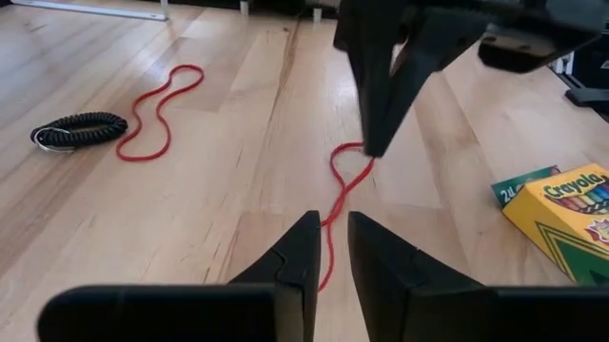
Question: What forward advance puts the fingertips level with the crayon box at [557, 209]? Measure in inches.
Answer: Estimated 3in.

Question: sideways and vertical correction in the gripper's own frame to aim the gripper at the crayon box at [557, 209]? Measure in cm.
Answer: It's 14cm to the right and 3cm down in the gripper's frame.

